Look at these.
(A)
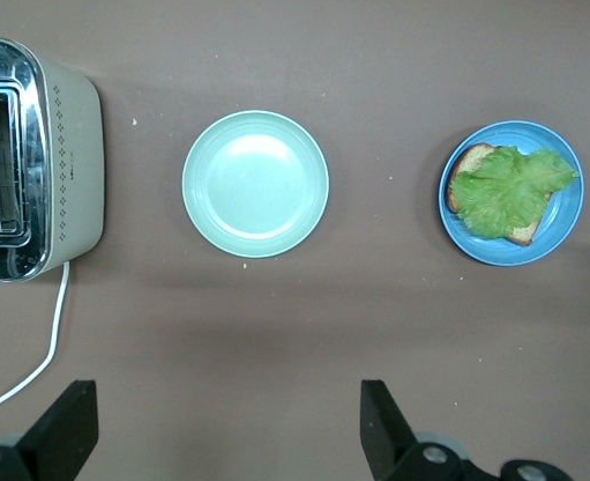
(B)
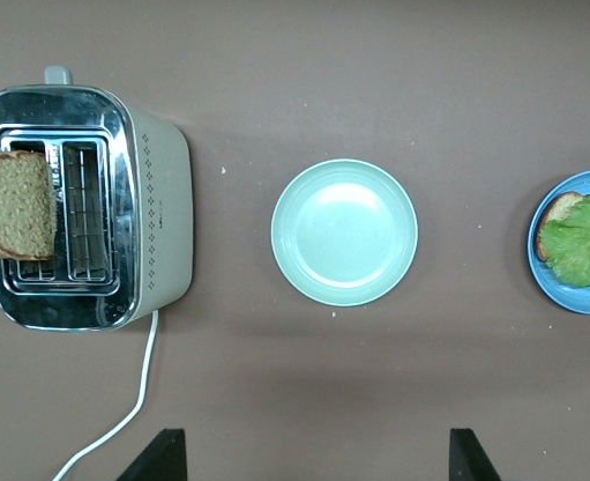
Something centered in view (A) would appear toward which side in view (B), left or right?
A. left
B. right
B
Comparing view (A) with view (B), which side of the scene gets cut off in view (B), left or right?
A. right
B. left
A
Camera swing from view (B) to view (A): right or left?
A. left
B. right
B
